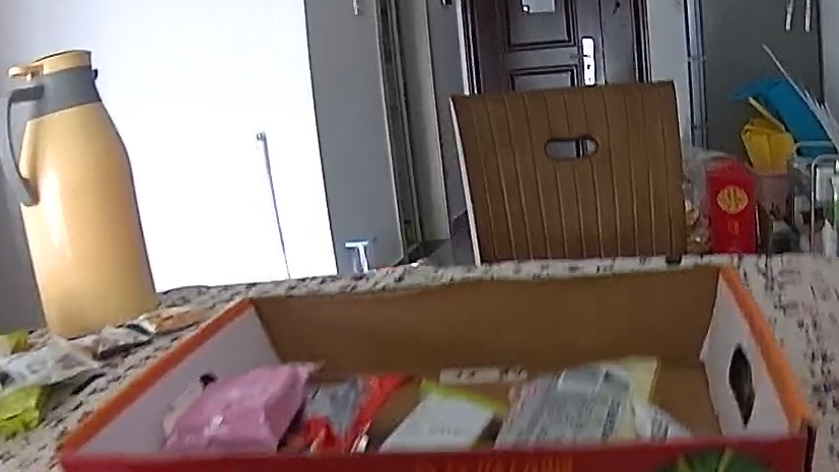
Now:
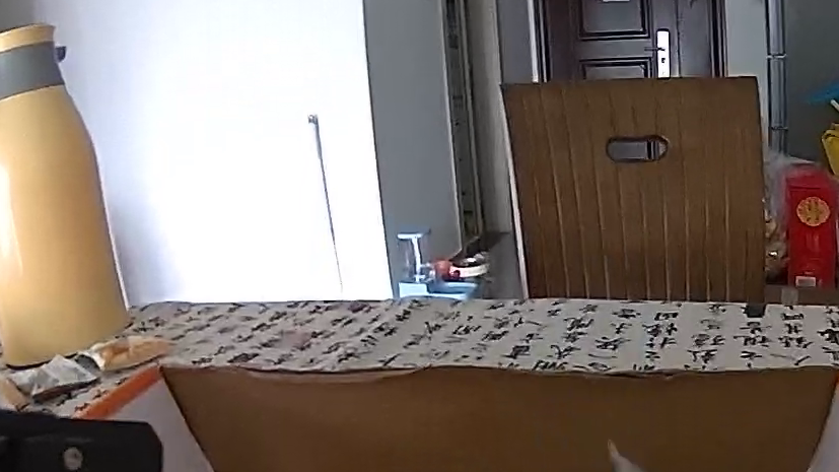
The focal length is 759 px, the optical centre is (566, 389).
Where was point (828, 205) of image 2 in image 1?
[746, 193]
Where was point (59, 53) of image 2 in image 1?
[94, 74]
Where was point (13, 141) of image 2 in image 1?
[62, 149]
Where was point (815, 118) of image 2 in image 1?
[734, 114]
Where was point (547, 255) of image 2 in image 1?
[498, 244]
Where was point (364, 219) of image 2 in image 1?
[313, 230]
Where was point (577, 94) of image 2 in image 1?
[517, 102]
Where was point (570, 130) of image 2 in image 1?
[513, 134]
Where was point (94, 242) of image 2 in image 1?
[133, 233]
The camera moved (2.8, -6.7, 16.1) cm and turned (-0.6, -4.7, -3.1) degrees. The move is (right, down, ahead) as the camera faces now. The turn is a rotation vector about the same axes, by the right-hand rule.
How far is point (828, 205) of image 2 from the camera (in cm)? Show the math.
Match in image 1: (746, 193)
Lens distortion: too large to triangulate
Estimated depth ≈ 162.4 cm
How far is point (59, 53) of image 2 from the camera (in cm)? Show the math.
Match in image 1: (94, 74)
Lens distortion: too large to triangulate
Estimated depth ≈ 53.6 cm
